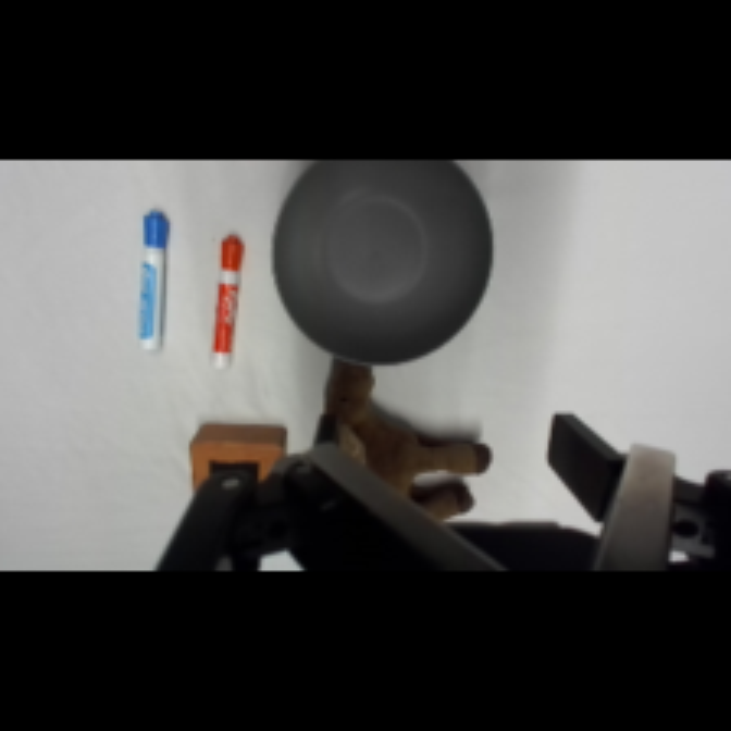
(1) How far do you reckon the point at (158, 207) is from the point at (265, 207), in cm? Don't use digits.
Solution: nine centimetres
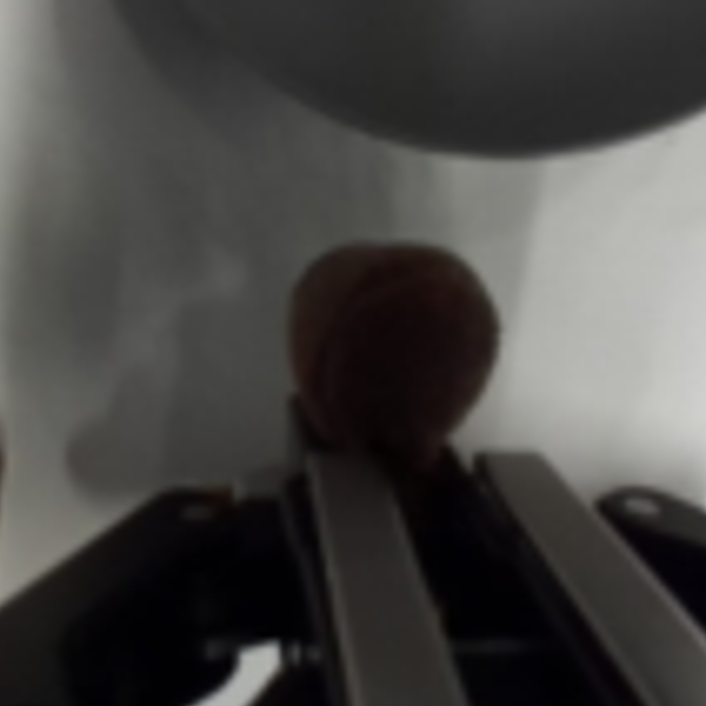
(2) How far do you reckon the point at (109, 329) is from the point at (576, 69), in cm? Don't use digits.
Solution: thirteen centimetres
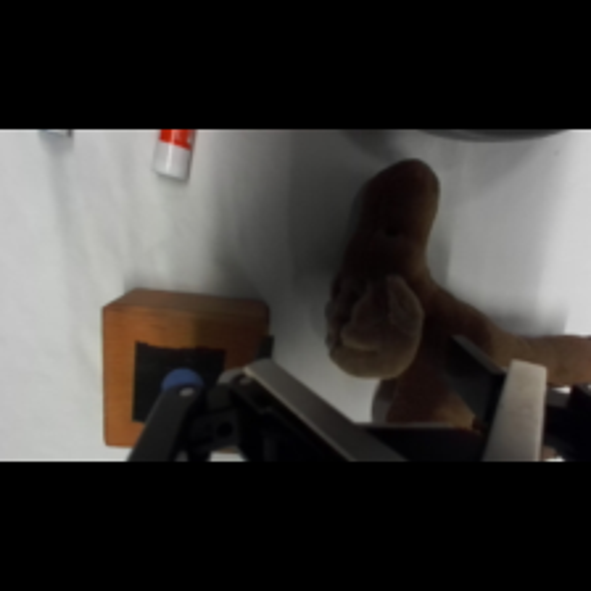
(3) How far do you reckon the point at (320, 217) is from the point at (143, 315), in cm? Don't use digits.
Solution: twelve centimetres
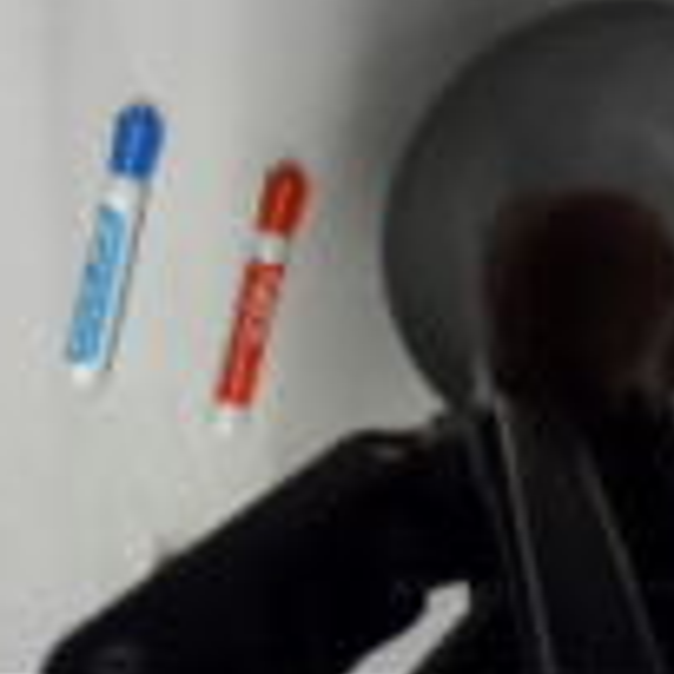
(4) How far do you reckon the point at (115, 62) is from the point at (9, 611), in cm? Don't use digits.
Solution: twenty-seven centimetres
